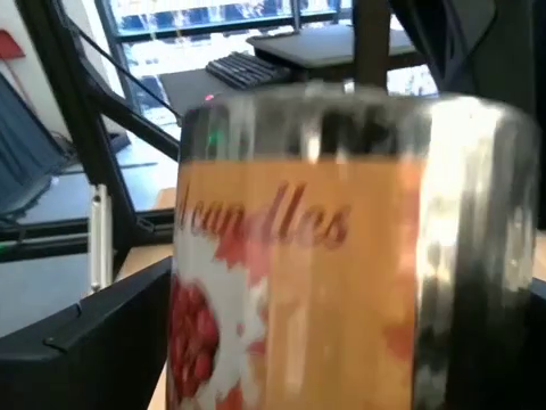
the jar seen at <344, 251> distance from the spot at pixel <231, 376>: 28 mm
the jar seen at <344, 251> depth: 54 mm
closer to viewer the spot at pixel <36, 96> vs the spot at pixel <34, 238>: the spot at pixel <34, 238>
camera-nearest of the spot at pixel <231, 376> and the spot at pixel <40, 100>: the spot at pixel <231, 376>
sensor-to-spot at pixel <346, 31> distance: 1201 mm
